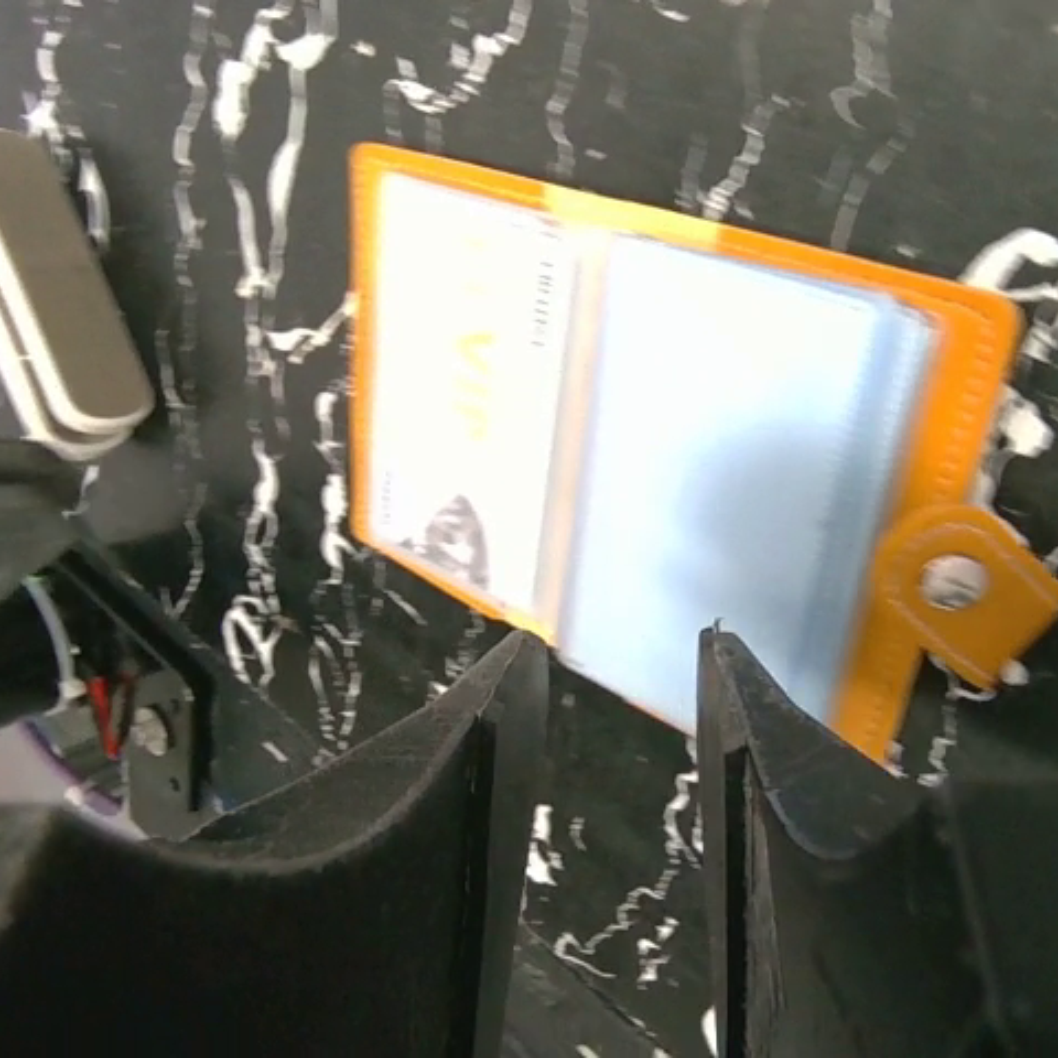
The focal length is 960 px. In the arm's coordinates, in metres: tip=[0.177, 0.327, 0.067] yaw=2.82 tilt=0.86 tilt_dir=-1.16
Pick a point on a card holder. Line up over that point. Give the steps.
Card holder: at (673, 397)
Where the gripper would land: (759, 581)
Error right in the picture ≈ -0.020 m
Error up in the picture ≈ 0.034 m
Picture right, in the arm's axes = (cos(yaw), sin(yaw)) = (cos(2.82), sin(2.82)) = (-0.949, 0.316)
Picture up, in the arm's axes = (-sin(yaw), cos(yaw)) = (-0.316, -0.949)
Move = error right × picture right + error up × picture up = -0.020 × (-0.949, 0.316) + 0.034 × (-0.316, -0.949) = (0.008, -0.039) m
Target = tip + move = (0.177, 0.327) + (0.008, -0.039) = (0.185, 0.288) m
Distance to move = √(0.008² + (-0.039)²) = 0.040 m
Lined up to begin with (within 0.02 m)? 0.040 ≥ 0.02, so no
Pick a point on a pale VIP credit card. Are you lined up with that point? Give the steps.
Pale VIP credit card: at (479, 270)
Where the gripper would land: (759, 581)
Error right in the picture ≈ -0.074 m
Error up in the picture ≈ 0.057 m
Picture right, in the arm's axes = (cos(yaw), sin(yaw)) = (cos(2.82), sin(2.82)) = (-0.949, 0.316)
Picture up, in the arm's axes = (-sin(yaw), cos(yaw)) = (-0.316, -0.949)
Move = error right × picture right + error up × picture up = -0.074 × (-0.949, 0.316) + 0.057 × (-0.316, -0.949) = (0.052, -0.077) m
Target = tip + move = (0.177, 0.327) + (0.052, -0.077) = (0.229, 0.250) m
Distance to move = √(0.052² + (-0.077)²) = 0.093 m
Lined up (within 0.02 m)? 0.093 ≥ 0.02, so no
